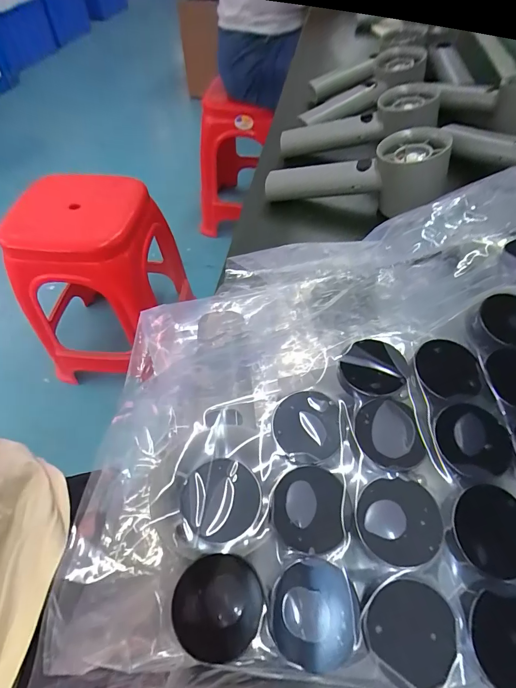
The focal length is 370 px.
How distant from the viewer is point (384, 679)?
0.11 metres

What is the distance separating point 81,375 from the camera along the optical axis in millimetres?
1024

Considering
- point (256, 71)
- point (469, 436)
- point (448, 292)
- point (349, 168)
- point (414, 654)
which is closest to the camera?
point (414, 654)

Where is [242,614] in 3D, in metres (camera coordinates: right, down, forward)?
(-0.005, 0.088, 0.119)

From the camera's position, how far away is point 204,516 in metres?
0.13

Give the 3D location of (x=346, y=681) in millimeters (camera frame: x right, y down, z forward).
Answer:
(27, 103, 112)

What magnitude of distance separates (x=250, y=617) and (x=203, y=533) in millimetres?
30

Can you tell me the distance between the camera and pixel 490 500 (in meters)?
0.13

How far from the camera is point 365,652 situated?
4.53 inches

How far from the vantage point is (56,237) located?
0.75 metres

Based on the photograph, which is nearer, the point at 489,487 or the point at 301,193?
the point at 489,487

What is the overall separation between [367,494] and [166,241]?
3.303ft

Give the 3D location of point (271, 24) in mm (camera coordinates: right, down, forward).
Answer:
(44, -1056, 1214)

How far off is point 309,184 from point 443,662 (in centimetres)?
35.0

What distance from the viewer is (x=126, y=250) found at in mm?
819

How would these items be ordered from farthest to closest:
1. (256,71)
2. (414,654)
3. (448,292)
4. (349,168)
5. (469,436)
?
(256,71) > (349,168) > (448,292) > (469,436) > (414,654)

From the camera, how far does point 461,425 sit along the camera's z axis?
0.15 meters

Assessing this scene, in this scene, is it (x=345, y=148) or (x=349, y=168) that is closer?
(x=349, y=168)

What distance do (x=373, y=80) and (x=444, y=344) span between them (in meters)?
0.42

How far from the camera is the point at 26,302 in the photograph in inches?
34.25

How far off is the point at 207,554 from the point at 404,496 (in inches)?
2.88

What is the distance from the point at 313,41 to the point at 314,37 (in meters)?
0.01

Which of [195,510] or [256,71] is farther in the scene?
[256,71]
